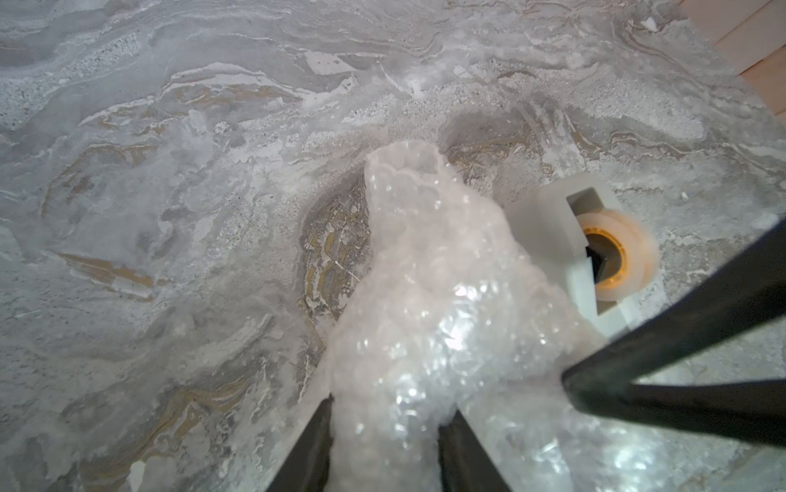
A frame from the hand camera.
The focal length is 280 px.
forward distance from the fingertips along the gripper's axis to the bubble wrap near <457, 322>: 0.008 m
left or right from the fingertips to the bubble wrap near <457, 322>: right
